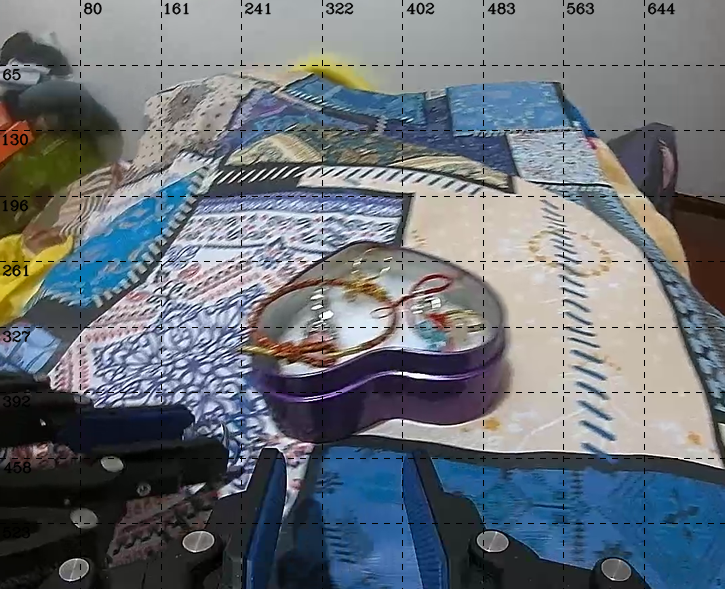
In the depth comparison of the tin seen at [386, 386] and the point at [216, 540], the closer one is the point at [216, 540].
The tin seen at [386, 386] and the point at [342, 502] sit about 4.3 cm from each other.
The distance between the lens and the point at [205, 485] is 14.2 cm.
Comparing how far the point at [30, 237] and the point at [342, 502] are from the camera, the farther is the point at [30, 237].
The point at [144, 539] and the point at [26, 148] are 167.3 cm apart.
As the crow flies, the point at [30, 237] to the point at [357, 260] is 114.4 cm.
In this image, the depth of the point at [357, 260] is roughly 20.9 cm.
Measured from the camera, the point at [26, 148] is 112.7 cm away.
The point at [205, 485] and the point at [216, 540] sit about 8.3 cm from each other.
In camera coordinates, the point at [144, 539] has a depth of 12.2 cm.
